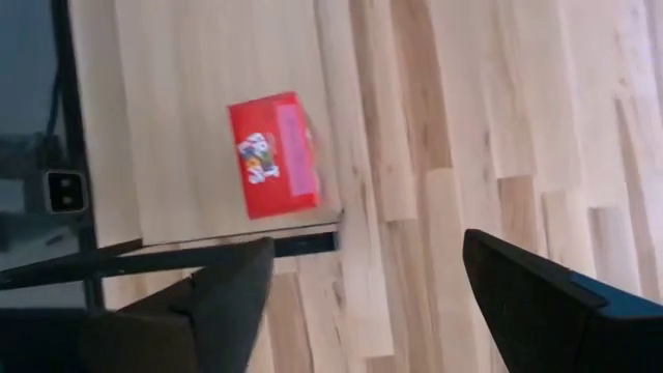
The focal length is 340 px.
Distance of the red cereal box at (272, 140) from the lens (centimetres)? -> Close to 20.0 cm.
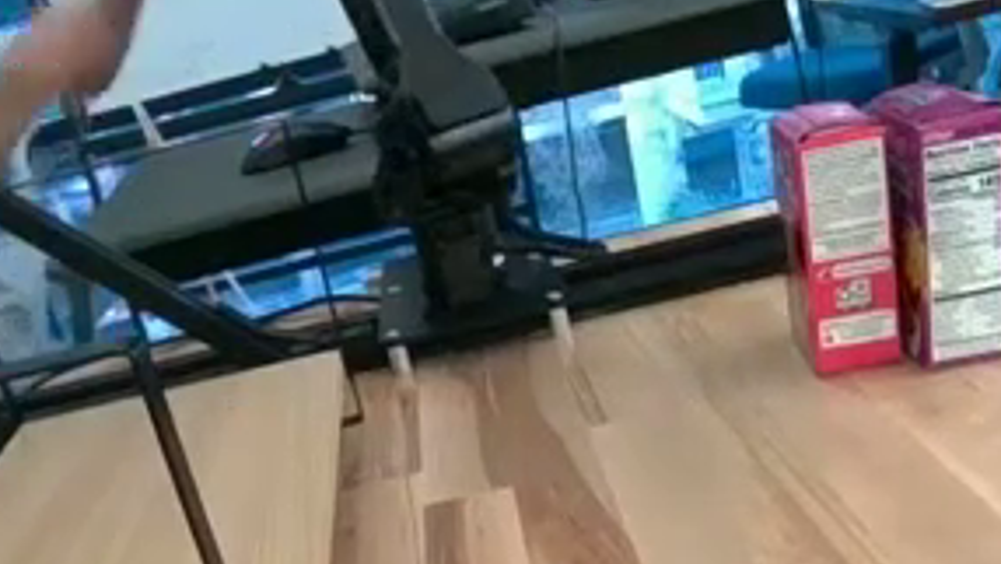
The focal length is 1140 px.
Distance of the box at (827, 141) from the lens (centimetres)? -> Close to 53.7 cm.
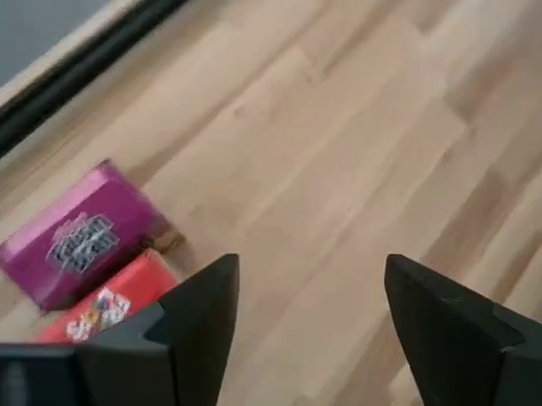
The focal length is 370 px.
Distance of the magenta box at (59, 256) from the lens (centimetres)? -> Close to 17.5 cm.
